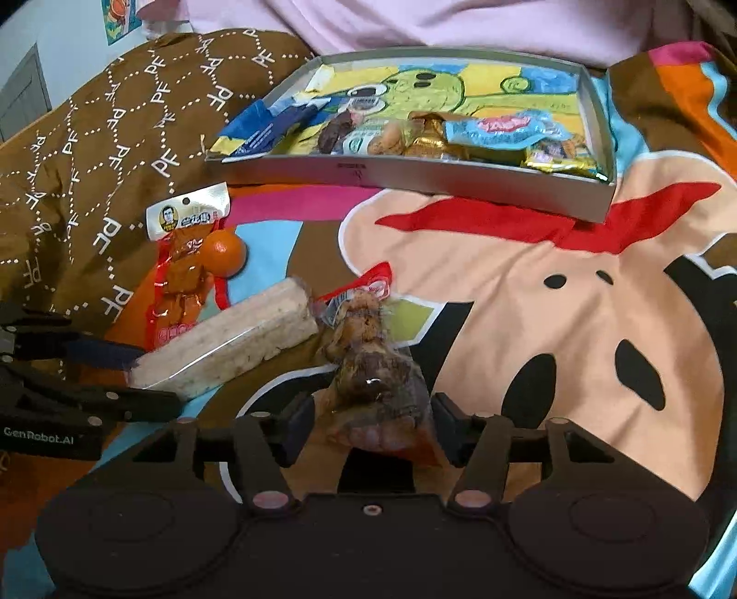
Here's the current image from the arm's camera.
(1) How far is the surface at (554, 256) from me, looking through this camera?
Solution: I'd estimate 193 mm.
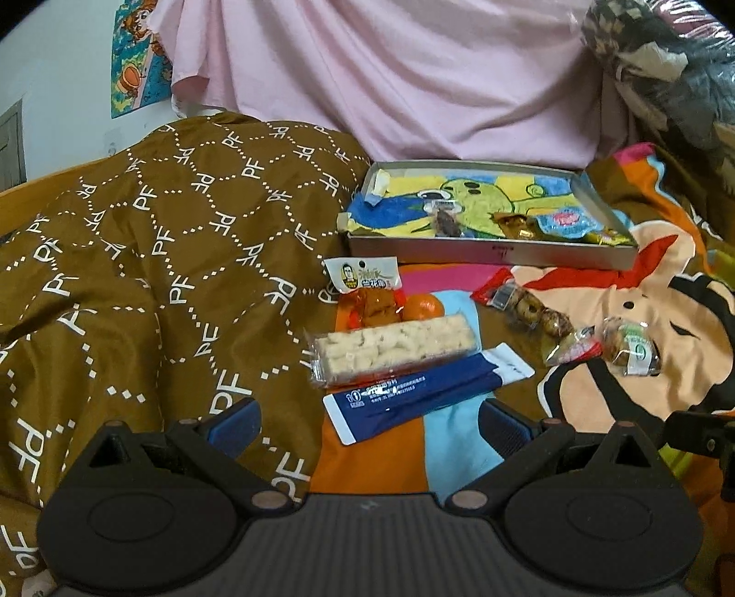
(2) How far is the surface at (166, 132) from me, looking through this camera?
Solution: I'd estimate 388 mm.
